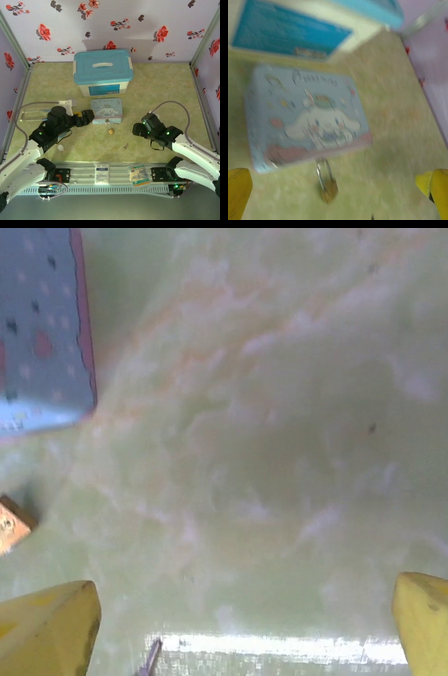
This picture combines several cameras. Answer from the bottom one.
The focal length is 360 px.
- if the hand moves 20 centimeters straight ahead, does it still fall short of the padlock near 1,524
A. No B. Yes
- A
- In this wrist-cam shot, is the padlock near 1,524 right of the fingers?
A. No B. Yes
- A
